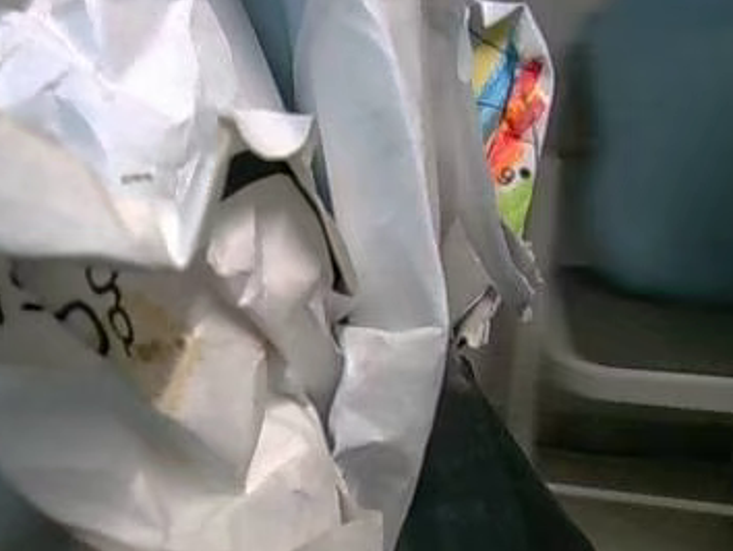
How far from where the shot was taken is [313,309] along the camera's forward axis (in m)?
0.064

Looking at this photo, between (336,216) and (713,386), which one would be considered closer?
(336,216)

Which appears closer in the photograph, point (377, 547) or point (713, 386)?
point (377, 547)

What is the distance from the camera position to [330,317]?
0.067 meters

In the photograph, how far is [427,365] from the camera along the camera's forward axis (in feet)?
0.219

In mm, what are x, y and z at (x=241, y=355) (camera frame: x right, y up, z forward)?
(-9, -6, 60)

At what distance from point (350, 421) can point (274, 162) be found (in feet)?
0.066

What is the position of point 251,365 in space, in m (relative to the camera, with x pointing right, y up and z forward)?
(-0.008, -0.007, 0.060)

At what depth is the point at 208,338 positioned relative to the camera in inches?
2.32

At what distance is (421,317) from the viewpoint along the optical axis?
2.66 inches

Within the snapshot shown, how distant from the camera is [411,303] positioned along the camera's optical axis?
2.66 inches

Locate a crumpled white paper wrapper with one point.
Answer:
(183, 307)

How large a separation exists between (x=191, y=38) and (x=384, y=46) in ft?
0.052

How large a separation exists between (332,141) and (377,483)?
0.028m

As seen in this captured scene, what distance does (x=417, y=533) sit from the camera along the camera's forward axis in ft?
0.204

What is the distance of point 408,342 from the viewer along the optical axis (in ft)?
0.220
